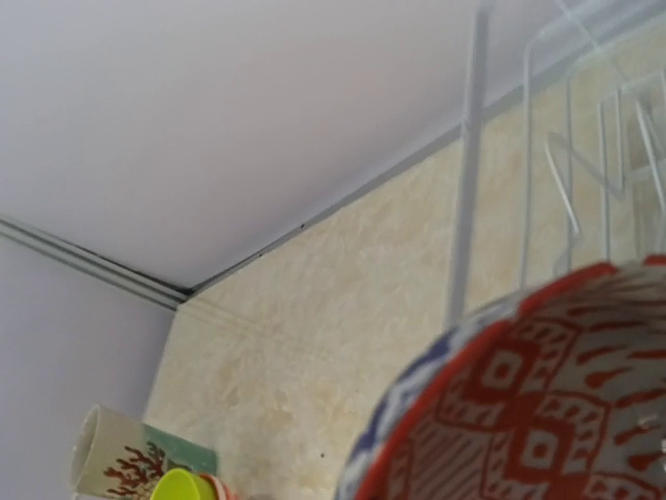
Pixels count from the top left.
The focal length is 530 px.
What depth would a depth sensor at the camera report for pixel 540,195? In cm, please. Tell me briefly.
Its depth is about 33.1 cm.
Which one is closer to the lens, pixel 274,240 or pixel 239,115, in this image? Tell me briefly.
Pretty sure it's pixel 239,115.
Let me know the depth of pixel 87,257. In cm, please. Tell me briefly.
87.6 cm from the camera.
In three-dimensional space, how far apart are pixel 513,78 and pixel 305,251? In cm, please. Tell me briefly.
I'd say 28.8 cm.
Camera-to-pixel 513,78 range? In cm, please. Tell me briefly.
It's roughly 40.9 cm from the lens.
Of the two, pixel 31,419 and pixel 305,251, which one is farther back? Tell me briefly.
Pixel 31,419 is the more distant one.
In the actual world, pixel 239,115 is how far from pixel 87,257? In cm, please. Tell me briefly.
The distance is about 51.1 cm.
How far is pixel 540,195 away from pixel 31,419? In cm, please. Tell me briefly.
80.2 cm or so.
